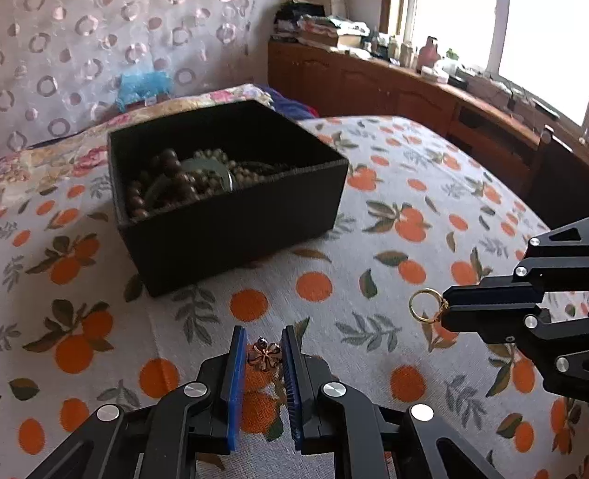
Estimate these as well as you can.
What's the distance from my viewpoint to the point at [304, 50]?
162.0 centimetres.
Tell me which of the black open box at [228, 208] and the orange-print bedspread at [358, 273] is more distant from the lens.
The orange-print bedspread.
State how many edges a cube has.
12 edges
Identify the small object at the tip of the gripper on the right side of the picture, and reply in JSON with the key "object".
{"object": "thin gold ring"}
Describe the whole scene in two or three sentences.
A black open box holding beads and other jewelry-like items sits on a pale cloth printed with orange shapes and dark leaves. Black mechanical grippers reach in from the bottom and the right, near a small shiny metallic piece and a thin gold ring. Behind are a fabric surface with a circle pattern, a wooden cabinet with assorted items on top, and a bright window.
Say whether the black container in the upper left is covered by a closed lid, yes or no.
No, it is open.
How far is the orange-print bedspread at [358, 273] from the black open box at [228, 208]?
9.1 centimetres.
